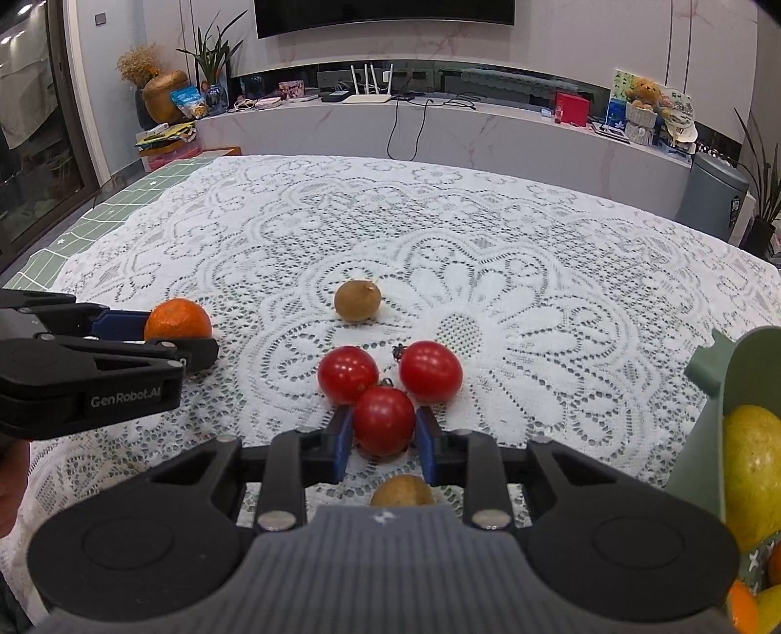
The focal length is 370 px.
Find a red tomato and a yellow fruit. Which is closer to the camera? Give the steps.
Red tomato: pixel (348, 370), depth: about 17.1 cm
Yellow fruit: pixel (356, 300), depth: about 21.6 cm
Depths: 17.1 < 21.6
Answer: red tomato
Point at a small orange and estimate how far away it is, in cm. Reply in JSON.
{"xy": [177, 318], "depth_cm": 18.7}
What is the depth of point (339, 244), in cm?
29.9
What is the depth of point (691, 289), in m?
0.247
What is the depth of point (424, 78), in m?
1.374
